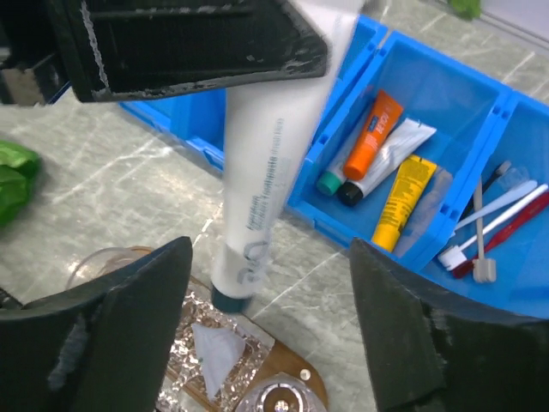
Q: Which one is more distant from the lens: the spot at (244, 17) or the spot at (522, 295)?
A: The spot at (522, 295)
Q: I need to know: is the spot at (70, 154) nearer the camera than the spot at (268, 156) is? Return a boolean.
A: False
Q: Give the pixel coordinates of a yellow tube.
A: (401, 202)
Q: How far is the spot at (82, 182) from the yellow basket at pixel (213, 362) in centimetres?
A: Not visible
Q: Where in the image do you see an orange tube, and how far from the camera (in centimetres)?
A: (372, 129), 43.1 cm
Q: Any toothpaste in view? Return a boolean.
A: True
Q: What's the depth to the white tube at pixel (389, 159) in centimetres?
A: 44.3 cm
